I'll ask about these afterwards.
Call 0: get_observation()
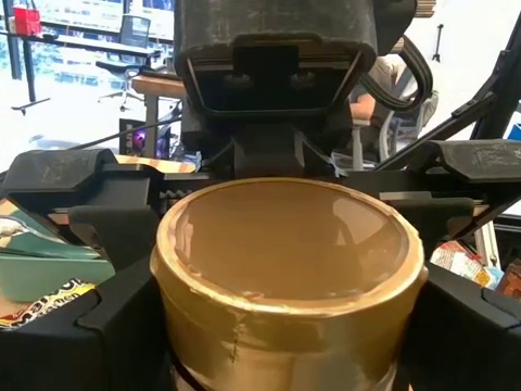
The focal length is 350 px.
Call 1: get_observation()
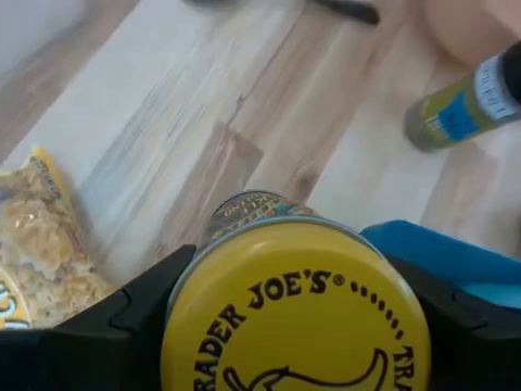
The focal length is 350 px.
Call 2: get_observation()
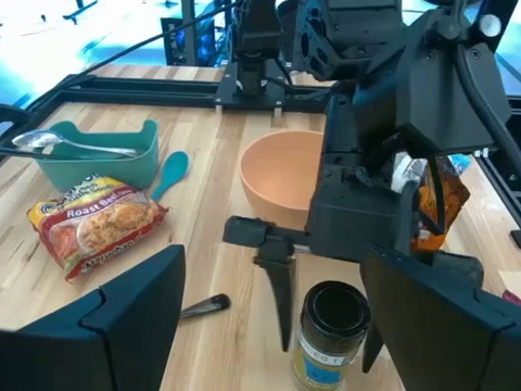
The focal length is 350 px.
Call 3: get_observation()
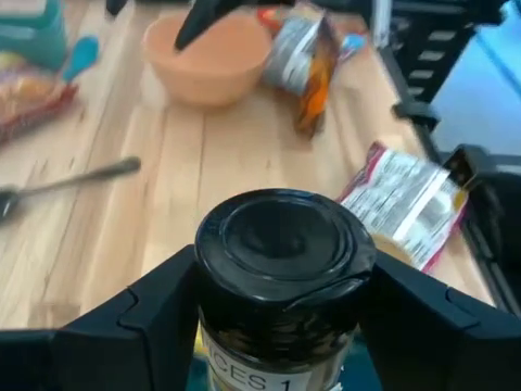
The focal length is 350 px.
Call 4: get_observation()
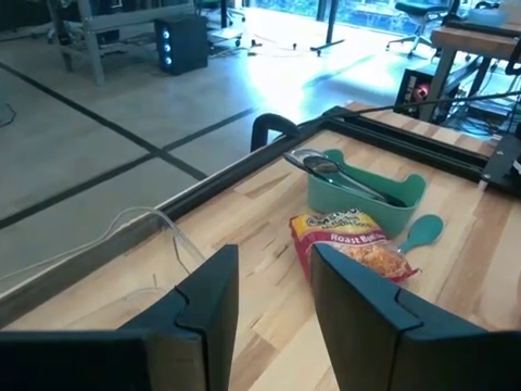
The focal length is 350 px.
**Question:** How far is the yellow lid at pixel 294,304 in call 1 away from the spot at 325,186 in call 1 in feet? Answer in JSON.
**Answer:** {"estimate_ft": 0.7}

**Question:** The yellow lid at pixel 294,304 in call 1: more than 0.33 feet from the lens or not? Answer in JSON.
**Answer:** {"estimate": false}

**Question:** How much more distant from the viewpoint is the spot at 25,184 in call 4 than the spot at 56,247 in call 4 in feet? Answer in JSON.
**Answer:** {"estimate_ft": 1.3}

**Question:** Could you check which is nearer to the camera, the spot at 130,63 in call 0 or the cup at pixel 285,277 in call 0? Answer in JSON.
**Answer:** {"estimate": "cup at pixel 285,277 in call 0"}

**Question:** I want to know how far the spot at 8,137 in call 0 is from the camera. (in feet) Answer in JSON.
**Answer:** {"estimate_ft": 10.1}

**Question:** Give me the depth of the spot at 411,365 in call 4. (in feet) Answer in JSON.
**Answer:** {"estimate_ft": 0.2}

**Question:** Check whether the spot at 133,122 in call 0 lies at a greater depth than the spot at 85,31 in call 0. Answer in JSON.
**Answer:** {"estimate": false}

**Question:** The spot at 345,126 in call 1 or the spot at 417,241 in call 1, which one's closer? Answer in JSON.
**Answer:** {"estimate": "spot at 417,241 in call 1"}

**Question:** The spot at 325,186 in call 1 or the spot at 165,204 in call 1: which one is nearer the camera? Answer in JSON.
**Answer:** {"estimate": "spot at 165,204 in call 1"}

